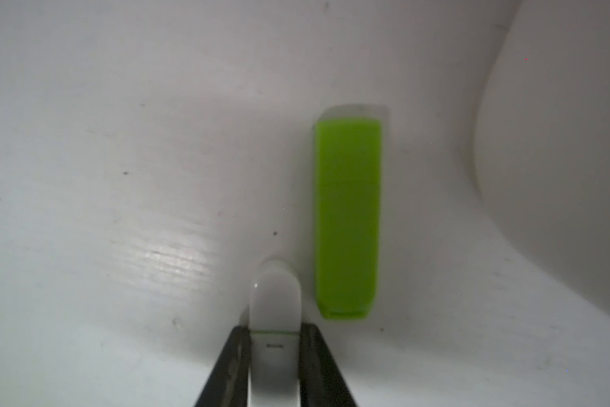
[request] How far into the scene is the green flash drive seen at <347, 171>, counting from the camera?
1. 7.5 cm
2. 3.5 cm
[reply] 1
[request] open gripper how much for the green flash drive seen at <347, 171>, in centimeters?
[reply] 1.8 cm
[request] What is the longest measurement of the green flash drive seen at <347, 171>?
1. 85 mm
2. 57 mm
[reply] 2
